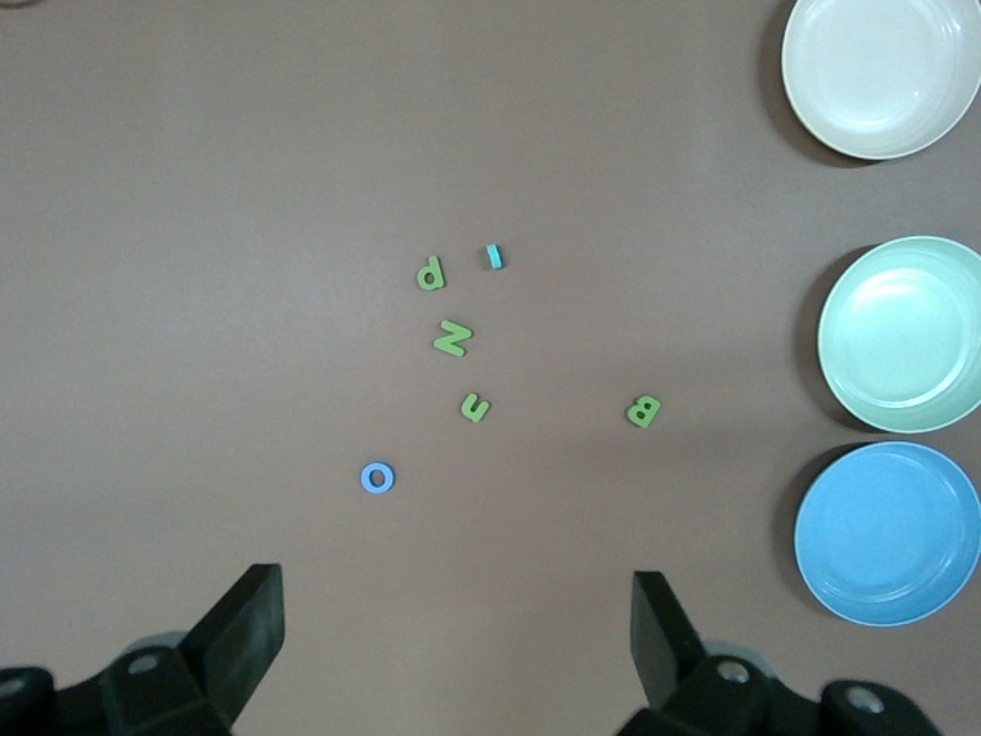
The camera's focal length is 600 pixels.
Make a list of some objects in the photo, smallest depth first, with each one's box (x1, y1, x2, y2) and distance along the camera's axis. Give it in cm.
- white plate: [782, 0, 981, 159]; 59.5 cm
- green letter: [417, 256, 445, 291]; 60.7 cm
- green letter: [434, 320, 474, 357]; 60.9 cm
- mint green plate: [819, 236, 981, 432]; 61.4 cm
- green letter: [460, 393, 490, 423]; 61.7 cm
- blue letter: [360, 462, 395, 494]; 61.9 cm
- green letter: [627, 396, 661, 428]; 62.1 cm
- blue plate: [796, 442, 981, 627]; 62.3 cm

